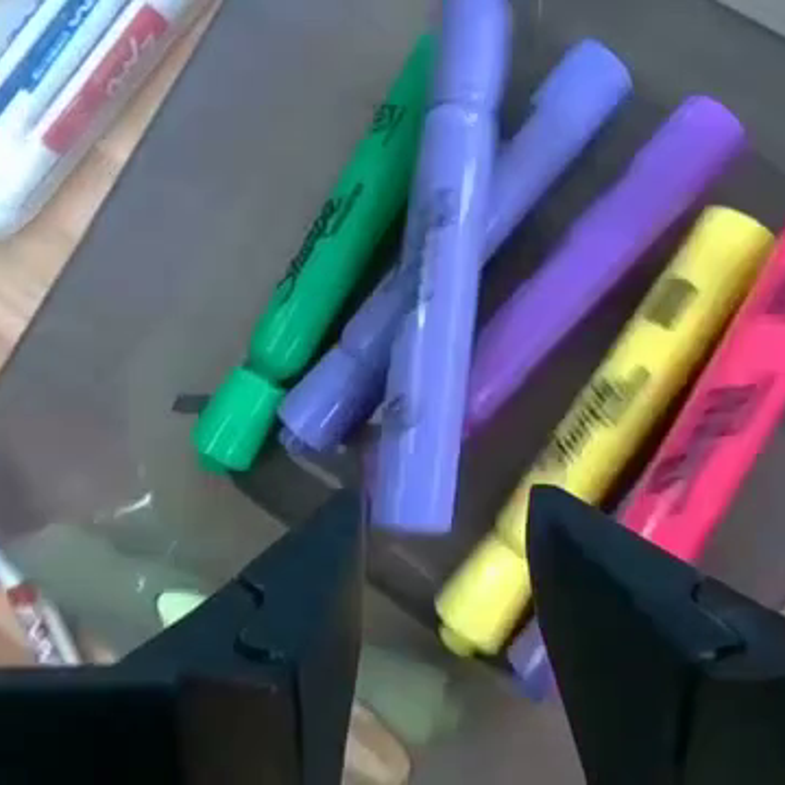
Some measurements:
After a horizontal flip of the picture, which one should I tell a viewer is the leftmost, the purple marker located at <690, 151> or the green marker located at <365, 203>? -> the purple marker
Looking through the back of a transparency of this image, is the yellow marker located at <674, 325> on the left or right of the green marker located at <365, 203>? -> left
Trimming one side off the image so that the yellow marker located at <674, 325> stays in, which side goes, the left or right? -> left
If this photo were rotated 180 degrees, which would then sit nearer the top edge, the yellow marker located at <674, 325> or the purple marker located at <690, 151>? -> the yellow marker
